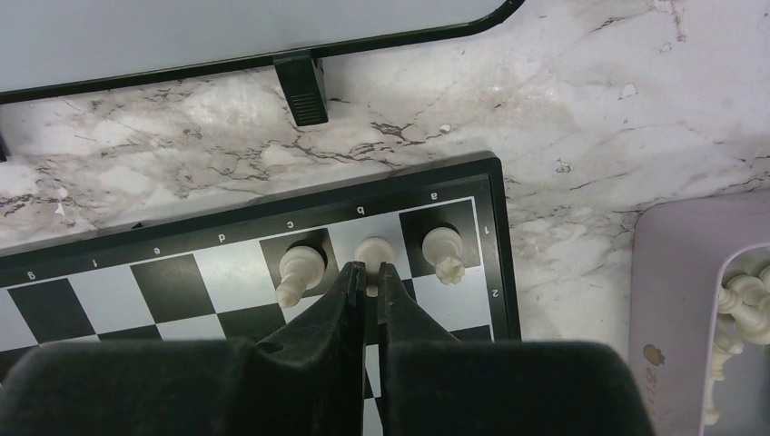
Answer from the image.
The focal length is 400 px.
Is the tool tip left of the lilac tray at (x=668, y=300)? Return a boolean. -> true
